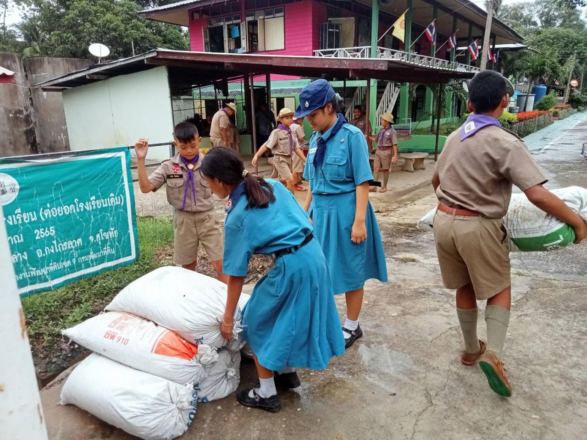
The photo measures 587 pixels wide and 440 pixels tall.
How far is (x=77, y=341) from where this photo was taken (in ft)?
7.56

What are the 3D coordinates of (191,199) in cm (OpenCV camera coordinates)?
(-75, -15, 313)

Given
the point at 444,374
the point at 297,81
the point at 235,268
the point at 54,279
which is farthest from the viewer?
the point at 297,81

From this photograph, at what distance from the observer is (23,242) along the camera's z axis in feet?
9.12

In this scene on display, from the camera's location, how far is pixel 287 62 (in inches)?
349

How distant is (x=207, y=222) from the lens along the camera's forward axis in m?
3.22

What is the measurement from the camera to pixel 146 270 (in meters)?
4.02

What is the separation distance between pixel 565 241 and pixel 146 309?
2139mm

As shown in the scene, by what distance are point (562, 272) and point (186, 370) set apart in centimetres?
357

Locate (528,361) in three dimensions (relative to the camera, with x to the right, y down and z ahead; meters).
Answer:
(1.41, 0.84, 2.55)

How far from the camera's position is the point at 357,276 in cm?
264

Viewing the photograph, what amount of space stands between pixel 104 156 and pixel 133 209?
475 millimetres

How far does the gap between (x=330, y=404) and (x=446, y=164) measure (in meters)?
1.40

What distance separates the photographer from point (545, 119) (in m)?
25.1

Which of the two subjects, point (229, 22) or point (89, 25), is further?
point (89, 25)

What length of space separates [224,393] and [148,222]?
3.48 m

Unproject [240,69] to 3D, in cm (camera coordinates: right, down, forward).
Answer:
(-125, -359, 1016)

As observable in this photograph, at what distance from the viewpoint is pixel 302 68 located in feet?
31.4

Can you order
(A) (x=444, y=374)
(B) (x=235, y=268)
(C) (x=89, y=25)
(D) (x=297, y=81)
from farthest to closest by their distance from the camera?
(C) (x=89, y=25) → (D) (x=297, y=81) → (A) (x=444, y=374) → (B) (x=235, y=268)

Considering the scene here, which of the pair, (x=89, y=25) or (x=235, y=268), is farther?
(x=89, y=25)

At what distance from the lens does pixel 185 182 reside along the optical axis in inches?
122

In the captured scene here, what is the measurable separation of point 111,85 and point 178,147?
34.3ft

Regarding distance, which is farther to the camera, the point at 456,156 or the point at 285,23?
the point at 285,23
